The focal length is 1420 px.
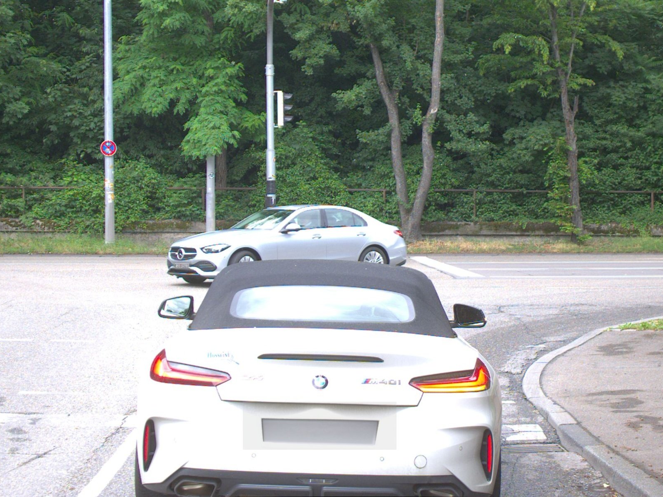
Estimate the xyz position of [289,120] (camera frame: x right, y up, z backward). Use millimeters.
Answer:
(-1232, 3773, -42170)

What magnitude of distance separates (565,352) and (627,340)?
40.6 inches

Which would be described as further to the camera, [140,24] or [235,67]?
[140,24]

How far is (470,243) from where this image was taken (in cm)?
3838

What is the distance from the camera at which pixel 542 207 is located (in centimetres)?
3991

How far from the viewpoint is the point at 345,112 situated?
42366 mm

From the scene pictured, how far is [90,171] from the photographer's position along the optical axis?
132ft

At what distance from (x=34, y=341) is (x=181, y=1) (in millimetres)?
23578

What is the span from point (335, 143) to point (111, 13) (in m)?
8.04

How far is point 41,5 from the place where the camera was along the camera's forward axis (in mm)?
41176

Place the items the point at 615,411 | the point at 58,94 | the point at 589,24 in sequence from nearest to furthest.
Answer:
the point at 615,411
the point at 589,24
the point at 58,94

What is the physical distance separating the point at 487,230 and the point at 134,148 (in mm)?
10303

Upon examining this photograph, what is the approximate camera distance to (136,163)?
131 feet

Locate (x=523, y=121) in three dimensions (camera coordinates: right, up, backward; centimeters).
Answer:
(557, 366, -4111)

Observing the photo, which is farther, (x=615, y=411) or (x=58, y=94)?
(x=58, y=94)

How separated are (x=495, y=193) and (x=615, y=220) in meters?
3.43

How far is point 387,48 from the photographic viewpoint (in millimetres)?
38633

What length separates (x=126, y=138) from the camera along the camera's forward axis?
37655mm

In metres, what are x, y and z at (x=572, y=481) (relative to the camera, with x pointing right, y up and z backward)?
(1.48, -1.42, -8.72)

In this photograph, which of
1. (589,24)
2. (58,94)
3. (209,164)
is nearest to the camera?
(589,24)

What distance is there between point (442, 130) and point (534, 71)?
3.18 metres

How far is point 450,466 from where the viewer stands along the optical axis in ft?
21.1

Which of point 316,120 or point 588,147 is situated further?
point 316,120
